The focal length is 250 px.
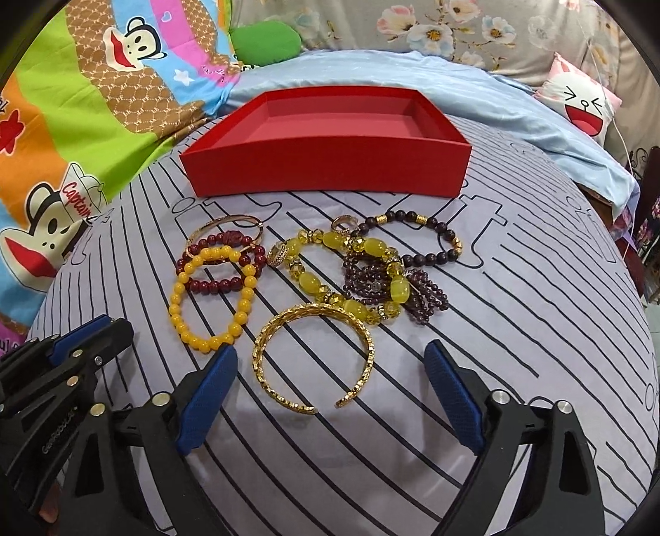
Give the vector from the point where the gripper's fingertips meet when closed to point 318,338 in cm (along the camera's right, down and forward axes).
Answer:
(-0.8, -0.5, 0.1)

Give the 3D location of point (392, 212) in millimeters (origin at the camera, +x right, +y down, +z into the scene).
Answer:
(44, -47, 175)

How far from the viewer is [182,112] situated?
36.0cm

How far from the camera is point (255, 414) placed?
0.107 metres

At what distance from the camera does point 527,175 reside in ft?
0.736

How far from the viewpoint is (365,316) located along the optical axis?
132 millimetres

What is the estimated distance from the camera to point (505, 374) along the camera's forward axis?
0.106 m

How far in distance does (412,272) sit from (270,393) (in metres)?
0.099

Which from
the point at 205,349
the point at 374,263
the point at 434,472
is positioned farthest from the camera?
the point at 374,263

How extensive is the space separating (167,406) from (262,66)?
1.187 meters

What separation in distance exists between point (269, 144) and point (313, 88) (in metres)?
0.240

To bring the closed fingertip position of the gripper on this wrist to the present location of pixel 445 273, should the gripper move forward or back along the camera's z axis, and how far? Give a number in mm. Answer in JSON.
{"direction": "forward", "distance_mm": 20}

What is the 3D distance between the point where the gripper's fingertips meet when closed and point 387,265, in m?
0.052

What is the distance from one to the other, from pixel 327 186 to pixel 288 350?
13.6 cm

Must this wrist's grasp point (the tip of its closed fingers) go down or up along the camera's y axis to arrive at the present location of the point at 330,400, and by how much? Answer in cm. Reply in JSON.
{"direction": "down", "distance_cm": 2.1}

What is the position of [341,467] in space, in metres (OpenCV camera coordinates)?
(0.005, 0.084, 0.090)

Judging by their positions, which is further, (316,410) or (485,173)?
(485,173)

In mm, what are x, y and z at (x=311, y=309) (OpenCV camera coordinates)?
(-11, 17, 136)

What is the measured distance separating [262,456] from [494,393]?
0.100 metres

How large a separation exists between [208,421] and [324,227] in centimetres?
14.2

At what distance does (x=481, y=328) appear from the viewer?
0.407 ft

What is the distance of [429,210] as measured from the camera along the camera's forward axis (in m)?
0.184

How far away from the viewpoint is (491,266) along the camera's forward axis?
149mm

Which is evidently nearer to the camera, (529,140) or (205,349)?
(205,349)

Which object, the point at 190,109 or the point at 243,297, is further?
the point at 190,109

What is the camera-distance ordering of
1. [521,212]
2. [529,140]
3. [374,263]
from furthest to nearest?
[529,140] → [521,212] → [374,263]

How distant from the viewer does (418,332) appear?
0.128 metres
